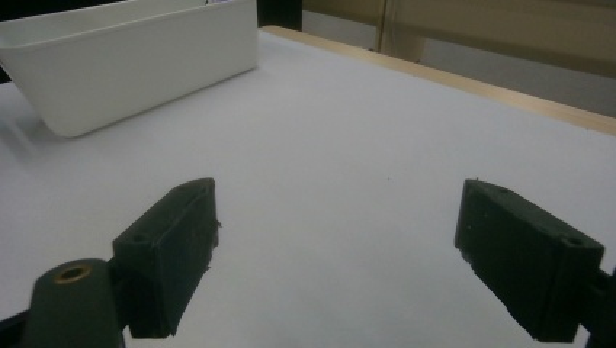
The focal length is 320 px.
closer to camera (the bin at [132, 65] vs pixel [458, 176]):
Pixel [458, 176]
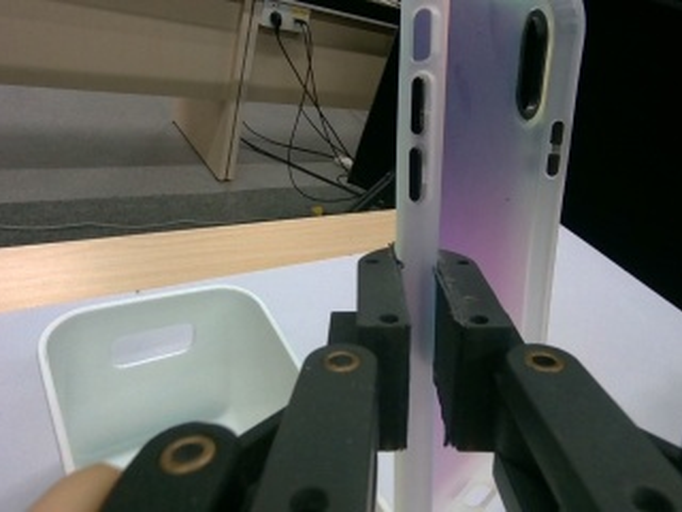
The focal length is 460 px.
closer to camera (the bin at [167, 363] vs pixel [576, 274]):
The bin at [167, 363]
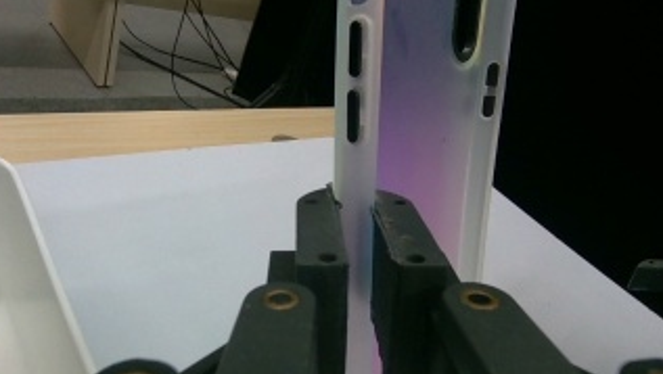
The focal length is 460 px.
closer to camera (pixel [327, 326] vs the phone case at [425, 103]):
Pixel [327, 326]
